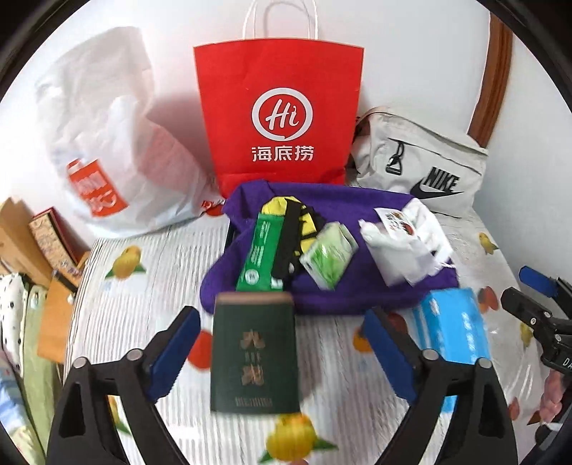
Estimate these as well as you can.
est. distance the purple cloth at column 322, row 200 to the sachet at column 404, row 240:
6.2 inches
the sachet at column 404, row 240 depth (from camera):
11.1 inches
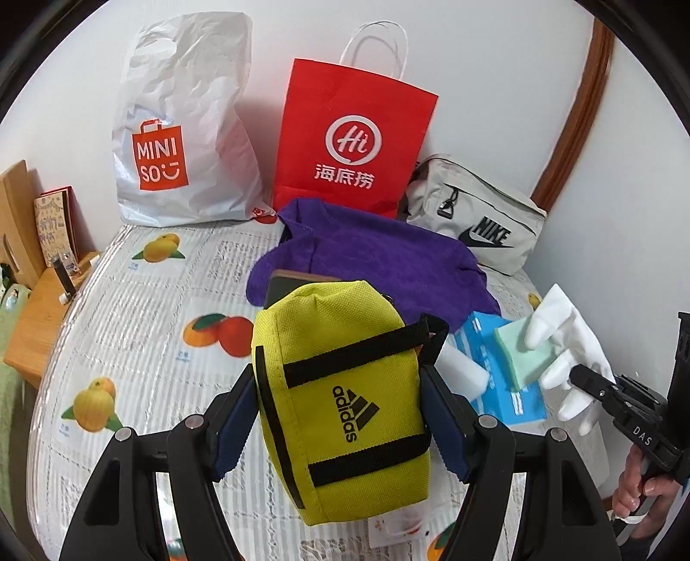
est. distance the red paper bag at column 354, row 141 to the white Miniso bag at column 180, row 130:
10.1 inches
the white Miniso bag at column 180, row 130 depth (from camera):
9.0 inches
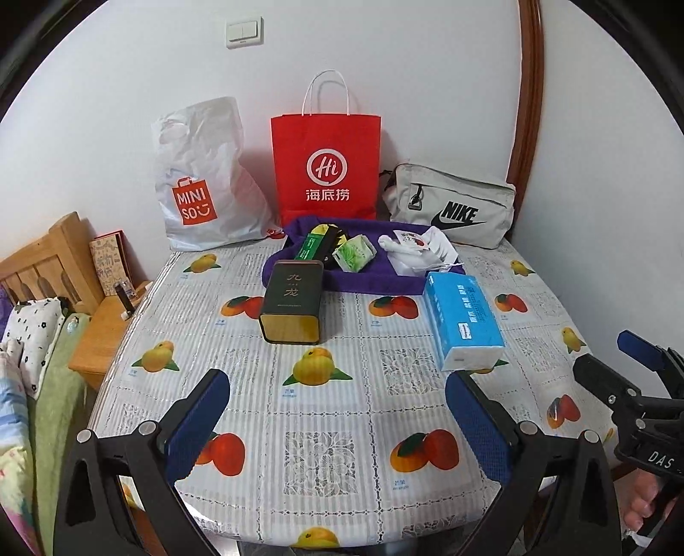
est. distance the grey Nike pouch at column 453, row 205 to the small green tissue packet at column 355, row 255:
11.4 inches
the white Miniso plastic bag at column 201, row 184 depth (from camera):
16.5 inches
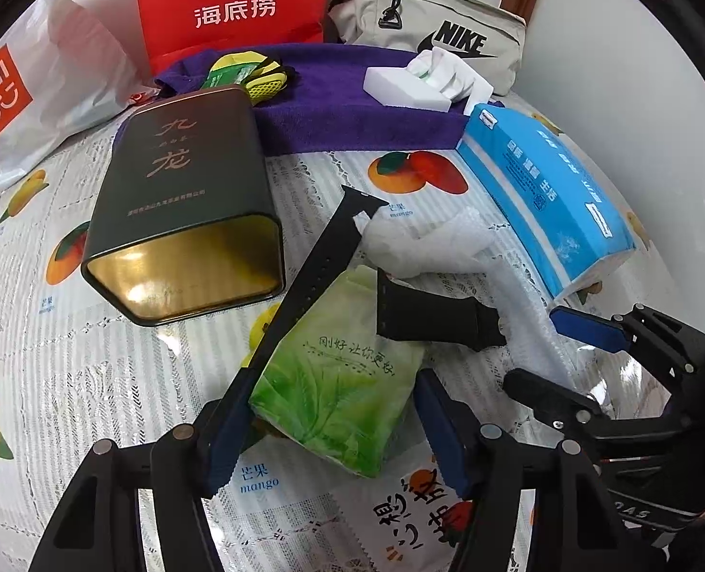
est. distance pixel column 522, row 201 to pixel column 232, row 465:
8.9 inches
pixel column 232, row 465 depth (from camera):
3.0 inches
